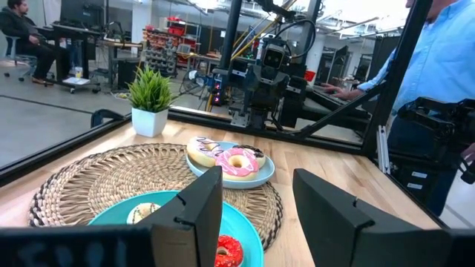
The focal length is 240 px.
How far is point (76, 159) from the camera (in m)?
0.47
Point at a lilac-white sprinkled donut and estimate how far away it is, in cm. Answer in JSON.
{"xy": [203, 148], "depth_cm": 51.8}
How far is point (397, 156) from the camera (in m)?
0.76
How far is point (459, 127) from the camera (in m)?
0.72
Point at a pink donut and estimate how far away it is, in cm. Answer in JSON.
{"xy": [236, 159], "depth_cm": 47.7}
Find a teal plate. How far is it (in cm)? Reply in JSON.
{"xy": [238, 228], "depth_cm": 32.4}
